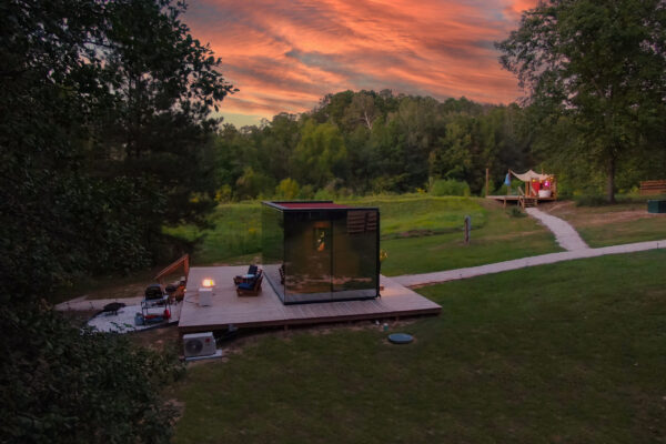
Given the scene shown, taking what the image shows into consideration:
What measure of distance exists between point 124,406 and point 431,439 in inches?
159

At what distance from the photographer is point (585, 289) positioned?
10.6 metres

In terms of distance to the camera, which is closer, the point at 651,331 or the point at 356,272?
the point at 651,331

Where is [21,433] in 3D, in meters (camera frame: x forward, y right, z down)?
(1.92, -1.31, 0.89)

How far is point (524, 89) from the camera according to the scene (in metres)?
26.9

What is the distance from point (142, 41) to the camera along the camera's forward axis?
3182mm

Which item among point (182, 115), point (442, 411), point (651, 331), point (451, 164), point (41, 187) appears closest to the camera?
point (41, 187)

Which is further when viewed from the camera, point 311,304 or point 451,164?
point 451,164

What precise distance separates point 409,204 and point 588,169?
1350cm

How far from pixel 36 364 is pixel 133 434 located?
0.64m

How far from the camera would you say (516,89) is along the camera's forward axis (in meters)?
27.7

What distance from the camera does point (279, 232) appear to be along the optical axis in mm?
10586

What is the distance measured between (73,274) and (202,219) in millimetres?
16409

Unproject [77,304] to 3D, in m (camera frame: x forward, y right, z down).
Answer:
(11.62, -6.50, 2.10)

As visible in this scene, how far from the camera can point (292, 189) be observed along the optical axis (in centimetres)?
4441

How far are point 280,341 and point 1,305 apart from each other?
6634mm

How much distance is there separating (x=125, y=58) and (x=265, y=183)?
45131mm

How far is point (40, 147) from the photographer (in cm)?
270

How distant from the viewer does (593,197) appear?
2641cm

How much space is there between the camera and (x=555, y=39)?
24.8 metres

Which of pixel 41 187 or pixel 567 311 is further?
pixel 567 311

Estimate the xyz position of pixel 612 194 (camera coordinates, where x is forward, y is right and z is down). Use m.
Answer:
(25.11, 15.32, -1.49)

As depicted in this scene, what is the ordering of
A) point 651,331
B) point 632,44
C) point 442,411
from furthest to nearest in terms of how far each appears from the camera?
point 632,44 > point 651,331 > point 442,411
